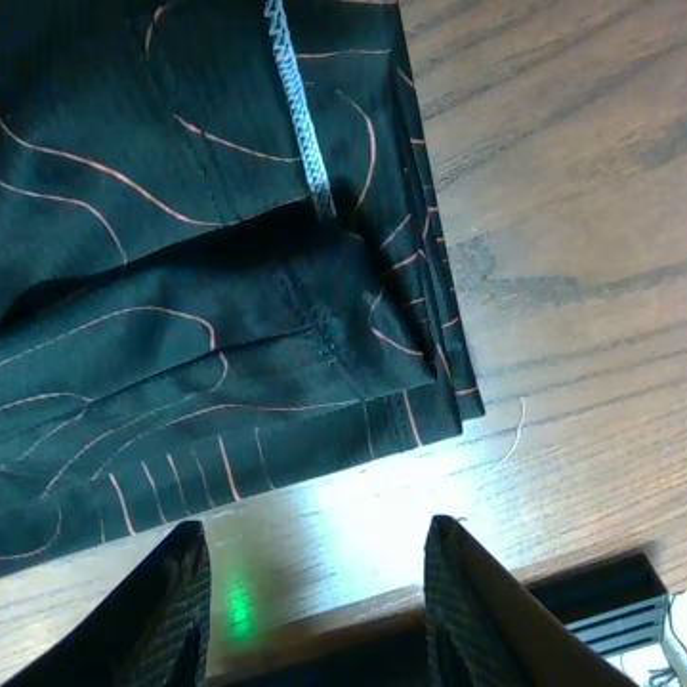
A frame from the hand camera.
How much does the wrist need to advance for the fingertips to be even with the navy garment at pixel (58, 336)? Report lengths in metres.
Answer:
0.052 m from the fingertips.
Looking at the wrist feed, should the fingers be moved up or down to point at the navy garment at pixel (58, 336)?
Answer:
Up from the camera's view.
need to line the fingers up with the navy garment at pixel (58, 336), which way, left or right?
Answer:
It's left for the navy garment at pixel (58, 336).
